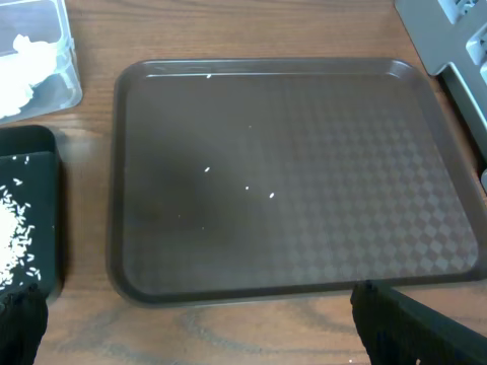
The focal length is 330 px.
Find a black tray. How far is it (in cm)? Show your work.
Position in the image: (315, 131)
Edge pixels: (113, 184), (470, 177)
Span in pixels = √((470 - 113)² + (184 - 177)²) = 357 px
Real span ≈ 41.1 cm
Depth = focal length × real span / span in pixels = 330 × 41.1 / 357 = 38.0 cm
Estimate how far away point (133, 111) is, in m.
0.403
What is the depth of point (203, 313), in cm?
31.4
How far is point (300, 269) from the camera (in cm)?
33.3
